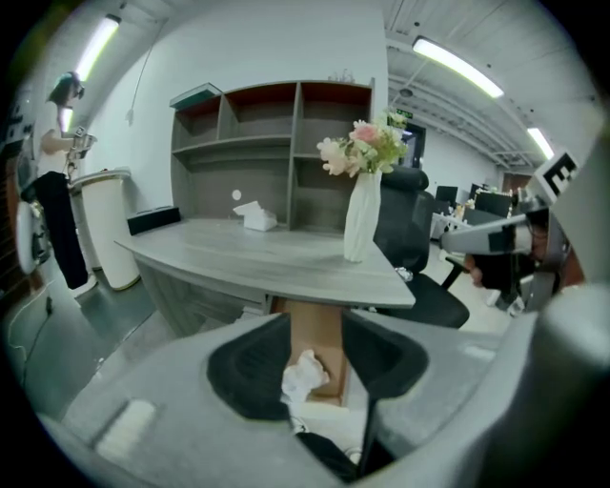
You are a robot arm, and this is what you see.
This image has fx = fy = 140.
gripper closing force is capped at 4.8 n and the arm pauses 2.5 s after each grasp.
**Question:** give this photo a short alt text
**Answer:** fisheye view of an office desk with a flower vase

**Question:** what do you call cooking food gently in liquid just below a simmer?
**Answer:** poaching

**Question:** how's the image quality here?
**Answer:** it's a bit soft and hazy, with strong fisheye distortion and dark corners.

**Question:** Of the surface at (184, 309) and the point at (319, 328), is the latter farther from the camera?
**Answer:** no

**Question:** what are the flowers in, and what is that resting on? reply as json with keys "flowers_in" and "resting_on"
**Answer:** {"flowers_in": "white vase", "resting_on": "desk"}

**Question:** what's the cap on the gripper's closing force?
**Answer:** the closing force is capped at 4.8 n.

